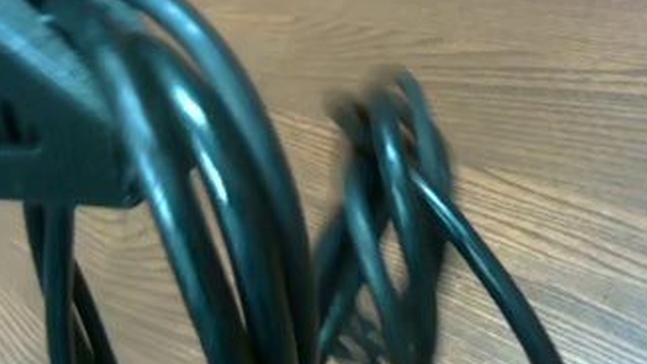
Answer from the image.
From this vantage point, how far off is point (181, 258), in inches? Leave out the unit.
3
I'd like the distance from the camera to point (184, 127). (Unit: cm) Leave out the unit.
8
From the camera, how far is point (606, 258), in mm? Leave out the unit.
409
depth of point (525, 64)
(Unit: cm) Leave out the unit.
54
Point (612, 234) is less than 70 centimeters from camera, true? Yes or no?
yes
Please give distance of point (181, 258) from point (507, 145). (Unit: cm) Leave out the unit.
44
